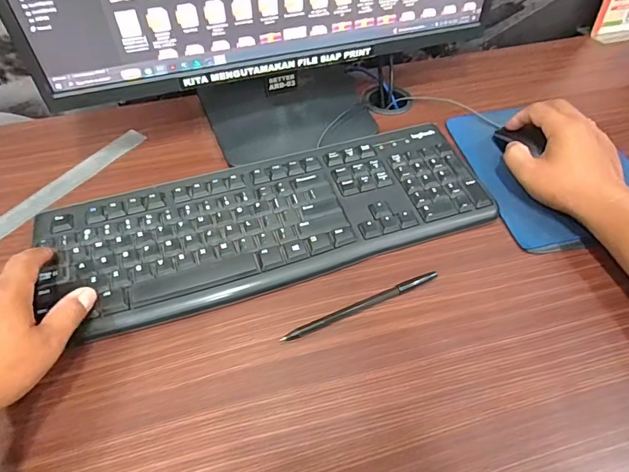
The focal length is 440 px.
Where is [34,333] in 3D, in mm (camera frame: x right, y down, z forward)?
(-190, 66, 296)

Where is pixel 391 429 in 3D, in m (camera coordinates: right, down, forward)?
(0.057, 0.142, 0.320)

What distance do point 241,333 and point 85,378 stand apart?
0.13 meters

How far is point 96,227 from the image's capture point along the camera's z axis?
41.7 centimetres

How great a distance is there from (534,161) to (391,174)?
13.9cm

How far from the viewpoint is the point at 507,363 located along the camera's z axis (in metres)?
0.35

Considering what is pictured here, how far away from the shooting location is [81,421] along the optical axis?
32.7 cm

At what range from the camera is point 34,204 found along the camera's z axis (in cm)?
46.2

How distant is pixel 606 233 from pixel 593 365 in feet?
0.39

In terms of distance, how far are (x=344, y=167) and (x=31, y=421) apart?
35.2cm

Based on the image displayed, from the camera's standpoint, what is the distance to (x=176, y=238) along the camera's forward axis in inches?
16.03

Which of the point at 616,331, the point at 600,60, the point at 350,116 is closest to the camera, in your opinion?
the point at 616,331

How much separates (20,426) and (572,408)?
0.41m

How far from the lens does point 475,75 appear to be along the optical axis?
2.204 ft

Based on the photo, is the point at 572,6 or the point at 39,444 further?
the point at 572,6

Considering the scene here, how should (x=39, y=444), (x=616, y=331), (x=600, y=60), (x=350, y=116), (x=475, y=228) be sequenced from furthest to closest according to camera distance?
1. (x=600, y=60)
2. (x=350, y=116)
3. (x=475, y=228)
4. (x=616, y=331)
5. (x=39, y=444)

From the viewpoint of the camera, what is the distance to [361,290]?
391 millimetres

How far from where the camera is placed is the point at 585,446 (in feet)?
1.03

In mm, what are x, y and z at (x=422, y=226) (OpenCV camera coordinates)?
(104, -10, 423)

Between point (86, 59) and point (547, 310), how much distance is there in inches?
19.01

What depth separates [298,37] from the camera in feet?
1.53

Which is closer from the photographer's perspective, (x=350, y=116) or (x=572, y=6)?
(x=350, y=116)

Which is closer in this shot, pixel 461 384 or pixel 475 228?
pixel 461 384
